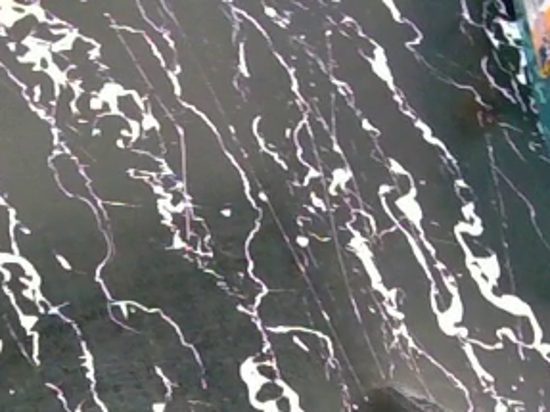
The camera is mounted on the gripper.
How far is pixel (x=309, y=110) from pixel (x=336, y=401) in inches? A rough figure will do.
Roughly 8 in.
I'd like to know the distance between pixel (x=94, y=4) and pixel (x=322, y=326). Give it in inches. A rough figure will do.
Roughly 10 in.
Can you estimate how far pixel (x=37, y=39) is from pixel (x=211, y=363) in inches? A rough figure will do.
Roughly 9 in.
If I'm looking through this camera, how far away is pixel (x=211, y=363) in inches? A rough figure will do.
Roughly 16 in.
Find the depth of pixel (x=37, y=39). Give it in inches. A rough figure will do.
Roughly 18 in.
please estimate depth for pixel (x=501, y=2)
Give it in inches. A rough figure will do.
Roughly 24 in.
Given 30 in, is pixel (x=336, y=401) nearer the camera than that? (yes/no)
Yes.
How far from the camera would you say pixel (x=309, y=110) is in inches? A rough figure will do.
Roughly 20 in.
